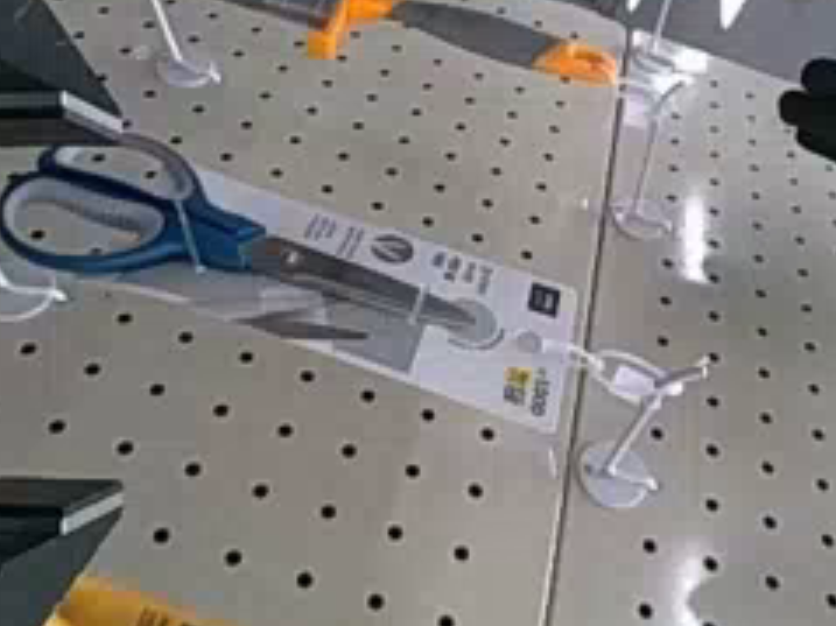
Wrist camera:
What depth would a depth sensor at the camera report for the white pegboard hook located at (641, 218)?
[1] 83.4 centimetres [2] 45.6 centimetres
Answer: 2
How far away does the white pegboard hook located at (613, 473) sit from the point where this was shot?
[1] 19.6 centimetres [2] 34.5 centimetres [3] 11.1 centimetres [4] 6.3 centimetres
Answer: 2
